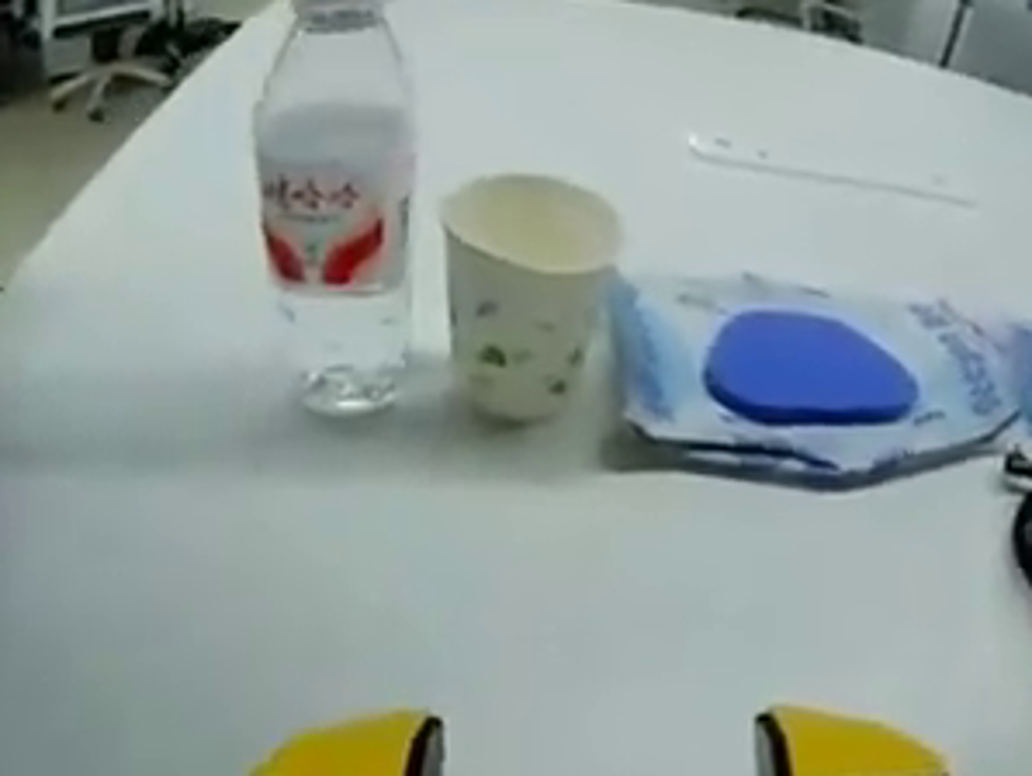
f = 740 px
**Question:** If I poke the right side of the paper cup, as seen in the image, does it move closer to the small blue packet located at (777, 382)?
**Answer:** no

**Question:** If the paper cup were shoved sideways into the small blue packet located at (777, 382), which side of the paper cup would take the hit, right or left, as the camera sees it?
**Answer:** right

